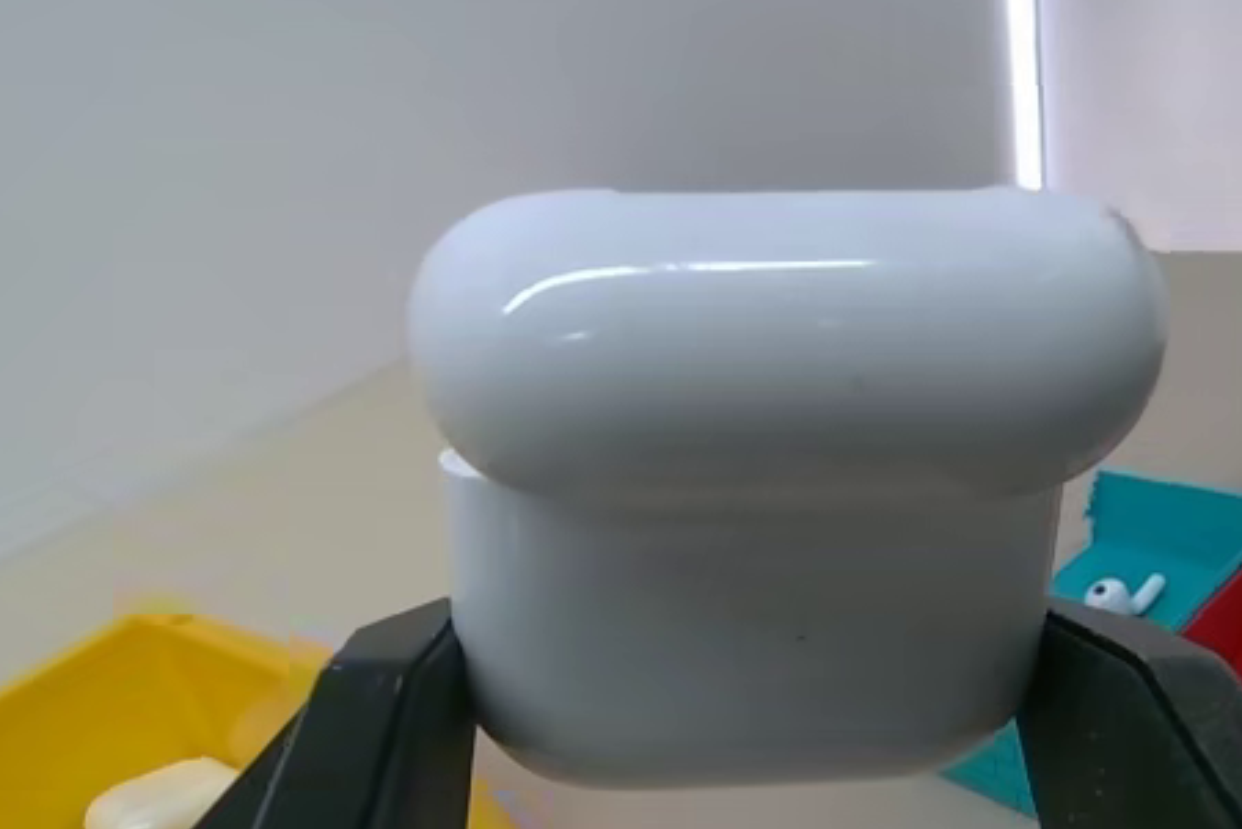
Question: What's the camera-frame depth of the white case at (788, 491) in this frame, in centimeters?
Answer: about 7.4 centimeters

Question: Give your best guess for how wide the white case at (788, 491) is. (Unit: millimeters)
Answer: about 45 millimeters

